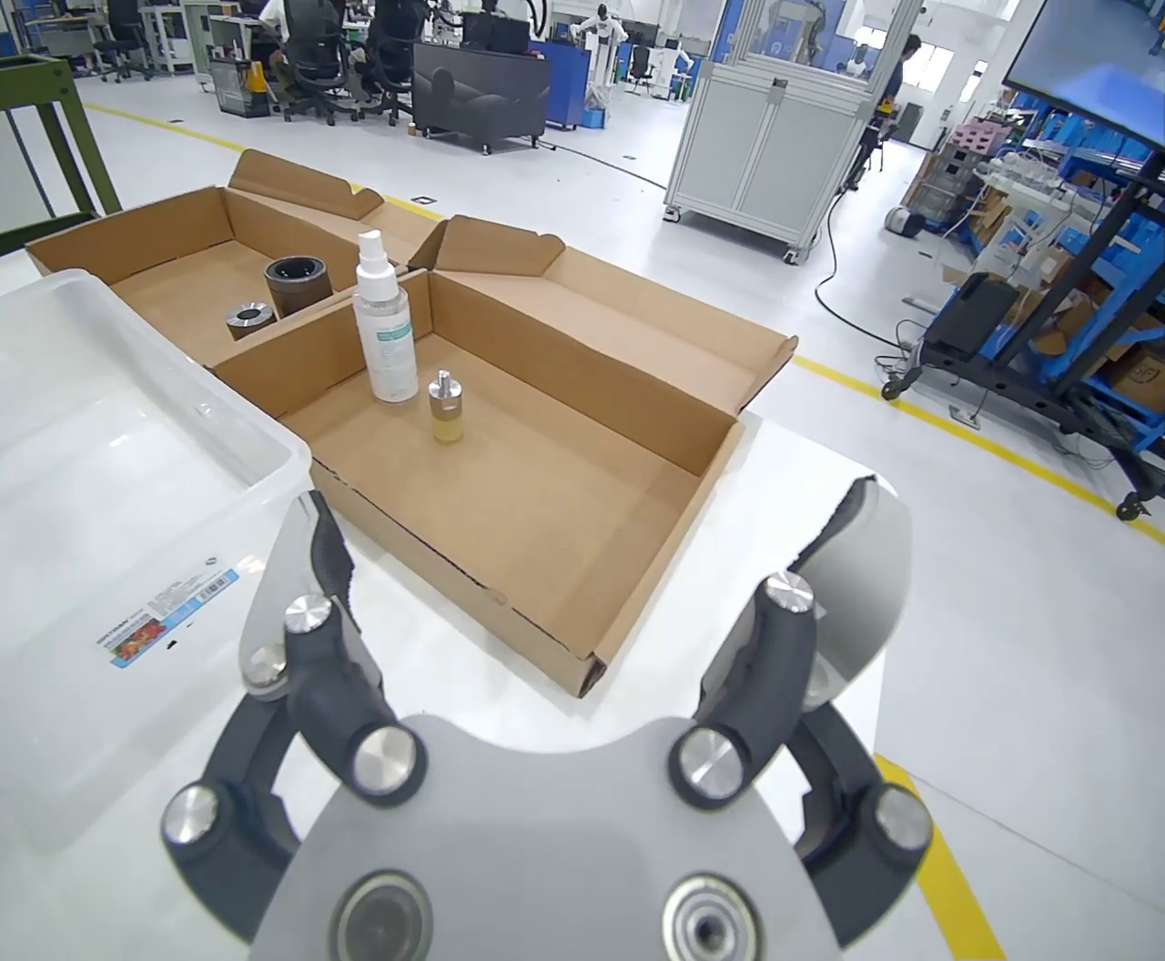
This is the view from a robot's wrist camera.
(1) Give me the range from the camera to the spray bottle at pixel <384, 328>.
Solution: about 12.7 inches
(2) Give me the range from the camera to the dark cup at pixel <296, 284>.
Solution: about 14.5 inches
(3) Looking at the spray bottle at pixel <384, 328>, how wide is it?
Solution: about 1.5 inches
(4) Actual length of the spray bottle at pixel <384, 328>, please.
Solution: about 5.4 inches
